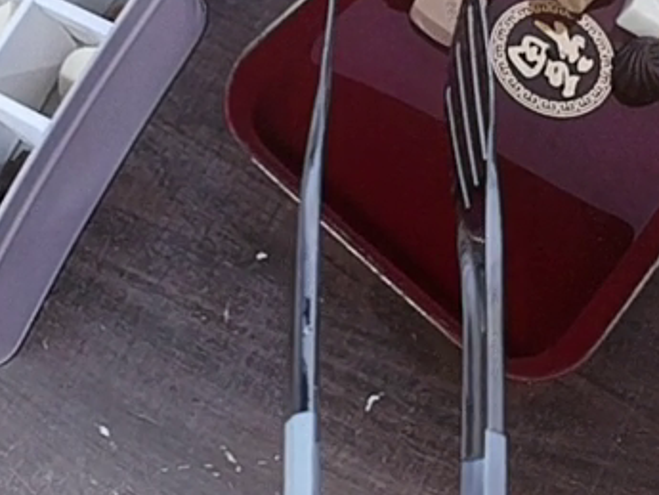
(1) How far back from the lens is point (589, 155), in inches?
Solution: Roughly 9.6 in.
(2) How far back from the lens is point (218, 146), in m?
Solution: About 0.250 m from the camera.
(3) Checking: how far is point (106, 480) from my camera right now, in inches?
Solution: Looks like 9.0 in.
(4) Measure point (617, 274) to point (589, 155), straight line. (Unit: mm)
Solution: Estimated: 49 mm.
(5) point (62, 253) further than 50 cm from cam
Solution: Nope
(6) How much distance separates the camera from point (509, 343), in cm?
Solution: It's 23.1 cm away.
